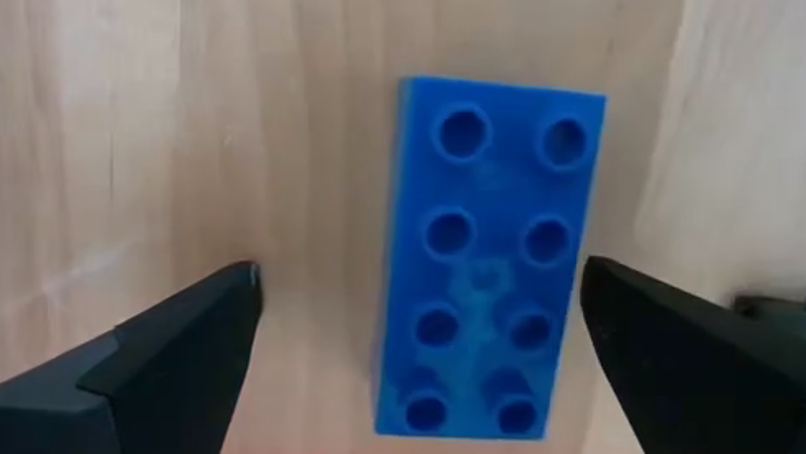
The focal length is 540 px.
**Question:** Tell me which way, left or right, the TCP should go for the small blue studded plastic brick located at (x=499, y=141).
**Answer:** right

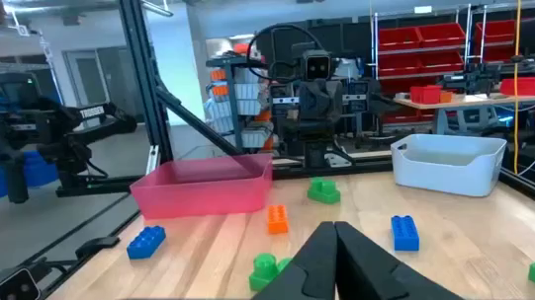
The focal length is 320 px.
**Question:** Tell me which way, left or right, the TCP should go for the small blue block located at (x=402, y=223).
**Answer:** right

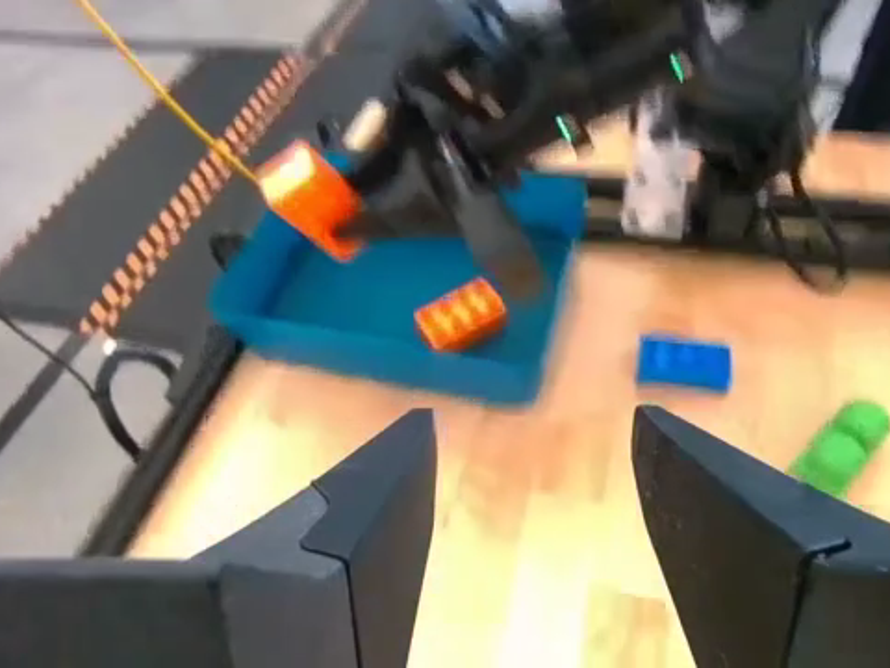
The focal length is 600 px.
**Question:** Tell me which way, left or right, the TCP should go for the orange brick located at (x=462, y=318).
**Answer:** left

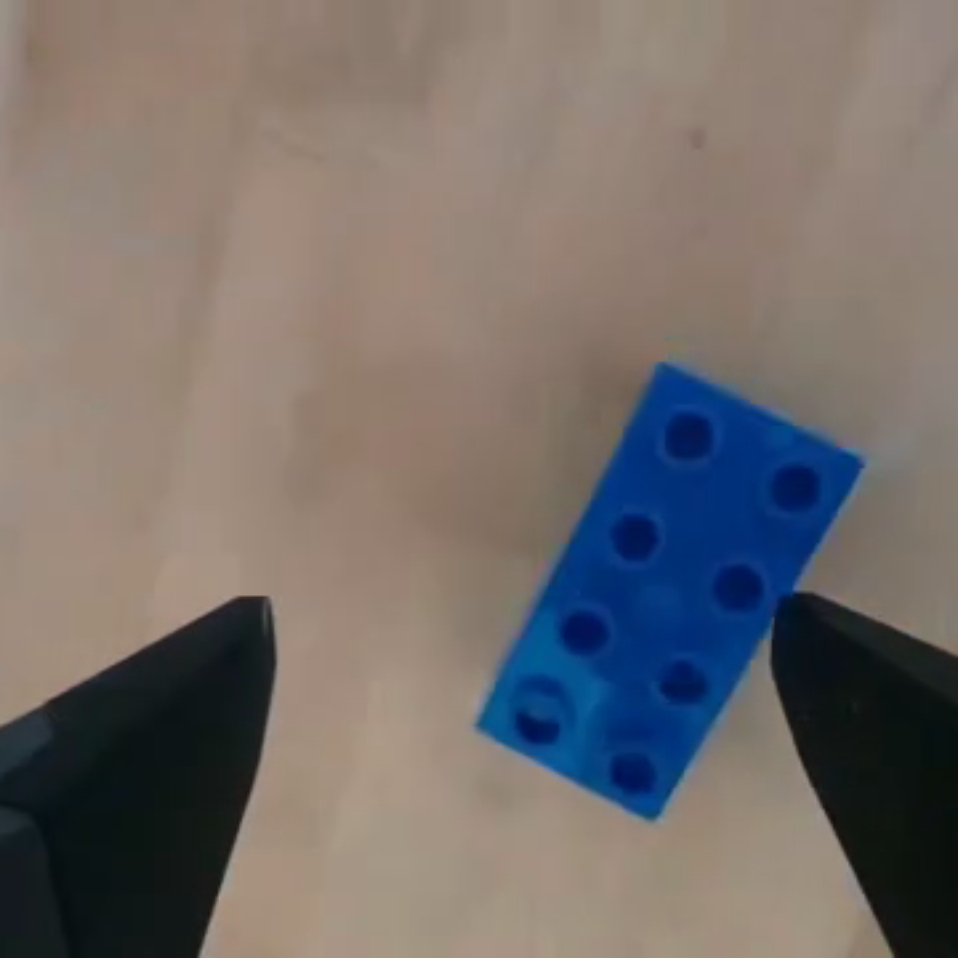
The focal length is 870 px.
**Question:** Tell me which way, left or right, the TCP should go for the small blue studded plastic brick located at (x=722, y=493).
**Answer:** right

